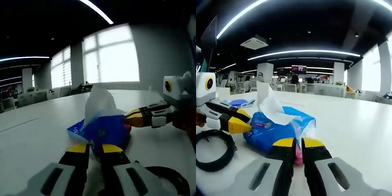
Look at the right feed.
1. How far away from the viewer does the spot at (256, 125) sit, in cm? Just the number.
15.7
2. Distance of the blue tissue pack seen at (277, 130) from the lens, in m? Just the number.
0.136
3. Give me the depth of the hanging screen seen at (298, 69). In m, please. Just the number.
3.282
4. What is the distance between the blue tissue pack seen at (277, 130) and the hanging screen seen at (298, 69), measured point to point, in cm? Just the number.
336.4
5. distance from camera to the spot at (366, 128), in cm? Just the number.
20.5
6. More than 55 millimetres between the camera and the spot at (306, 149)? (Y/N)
Y.
